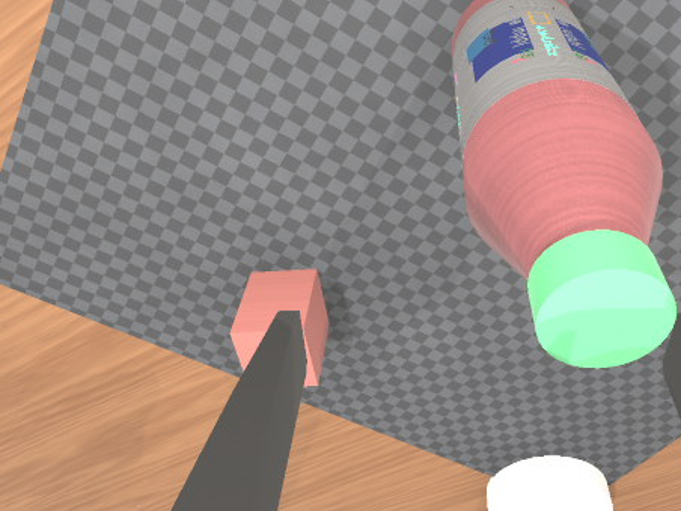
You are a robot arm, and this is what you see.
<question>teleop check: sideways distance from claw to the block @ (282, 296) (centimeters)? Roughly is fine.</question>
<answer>9 centimeters to the left</answer>
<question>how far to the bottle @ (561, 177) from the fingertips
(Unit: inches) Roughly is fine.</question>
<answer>about 2 inches</answer>
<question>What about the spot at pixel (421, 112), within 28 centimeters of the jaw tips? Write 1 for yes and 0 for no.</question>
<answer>1</answer>
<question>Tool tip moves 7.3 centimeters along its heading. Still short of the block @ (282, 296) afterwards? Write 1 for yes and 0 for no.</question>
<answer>1</answer>
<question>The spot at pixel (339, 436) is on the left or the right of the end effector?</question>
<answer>left</answer>
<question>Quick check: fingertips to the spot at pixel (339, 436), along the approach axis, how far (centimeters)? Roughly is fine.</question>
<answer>about 19 centimeters</answer>
